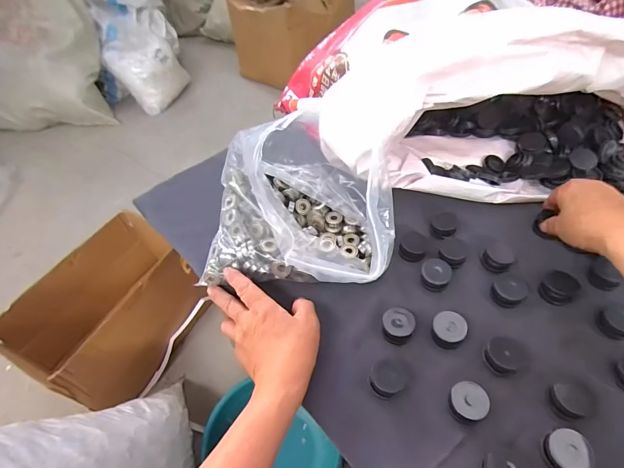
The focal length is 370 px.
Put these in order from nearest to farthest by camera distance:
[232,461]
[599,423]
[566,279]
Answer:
[232,461] < [599,423] < [566,279]

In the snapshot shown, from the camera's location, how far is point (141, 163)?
1468 mm

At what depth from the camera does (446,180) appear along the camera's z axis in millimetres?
465

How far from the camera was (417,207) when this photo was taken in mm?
475

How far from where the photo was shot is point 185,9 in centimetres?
230.8

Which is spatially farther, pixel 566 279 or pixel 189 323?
pixel 189 323

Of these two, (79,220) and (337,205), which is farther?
(79,220)

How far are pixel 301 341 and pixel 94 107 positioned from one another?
179.0 cm

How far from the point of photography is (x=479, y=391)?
32.4cm

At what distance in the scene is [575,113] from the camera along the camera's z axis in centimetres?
52.8

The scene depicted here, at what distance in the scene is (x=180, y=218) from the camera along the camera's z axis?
0.546m

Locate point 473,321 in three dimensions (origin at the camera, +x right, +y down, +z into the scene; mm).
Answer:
(175, 94, 390)

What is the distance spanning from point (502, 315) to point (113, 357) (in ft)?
2.402

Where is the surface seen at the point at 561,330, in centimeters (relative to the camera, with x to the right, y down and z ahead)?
(25.9, 10.0, 37.4)

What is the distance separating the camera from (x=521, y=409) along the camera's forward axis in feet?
1.076

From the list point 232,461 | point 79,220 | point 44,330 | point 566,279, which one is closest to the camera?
point 232,461

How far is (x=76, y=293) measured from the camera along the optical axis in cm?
88.6

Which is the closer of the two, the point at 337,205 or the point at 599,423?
the point at 599,423

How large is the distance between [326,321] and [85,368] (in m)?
0.575

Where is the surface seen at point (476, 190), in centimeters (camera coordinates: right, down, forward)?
(21.3, -5.6, 46.6)

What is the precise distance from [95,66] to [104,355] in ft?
5.003

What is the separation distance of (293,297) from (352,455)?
0.528 feet

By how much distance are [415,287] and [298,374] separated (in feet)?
0.572
